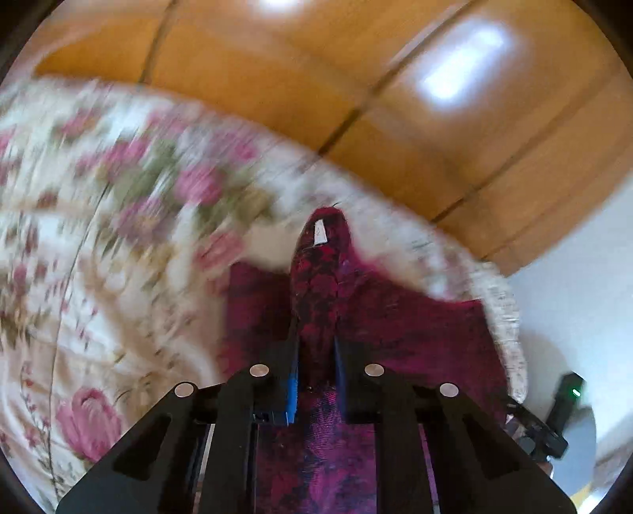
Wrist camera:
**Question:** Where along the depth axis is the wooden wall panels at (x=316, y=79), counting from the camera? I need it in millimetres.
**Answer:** 335

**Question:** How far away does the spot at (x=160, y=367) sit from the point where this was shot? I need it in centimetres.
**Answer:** 14.1

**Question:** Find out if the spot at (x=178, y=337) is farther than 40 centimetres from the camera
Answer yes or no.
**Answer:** No.

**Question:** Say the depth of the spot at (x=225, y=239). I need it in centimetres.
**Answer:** 23.2

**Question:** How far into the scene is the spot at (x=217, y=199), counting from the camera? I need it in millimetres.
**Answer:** 247

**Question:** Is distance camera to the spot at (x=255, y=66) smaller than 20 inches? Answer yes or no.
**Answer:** Yes.

